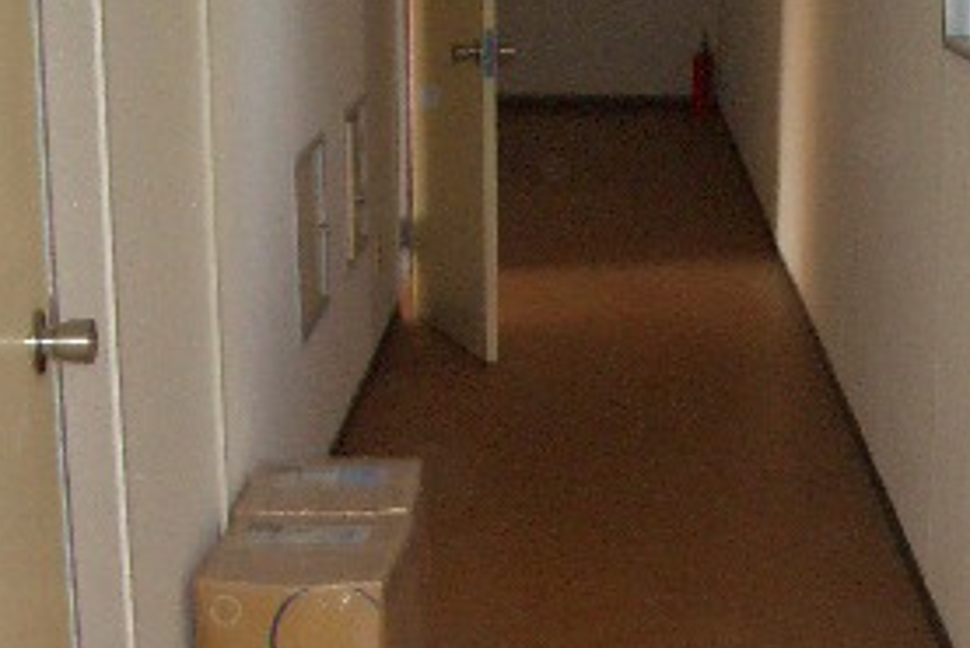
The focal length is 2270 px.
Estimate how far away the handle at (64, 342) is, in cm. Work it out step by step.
Opposite edges: (27, 342), (100, 342)
Real span ≈ 8.8 cm
Apparent span = 100 - 27 = 73 px
Depth = focal length * real span / apparent span = 2270 * 8.8 / 73 = 273.6 cm
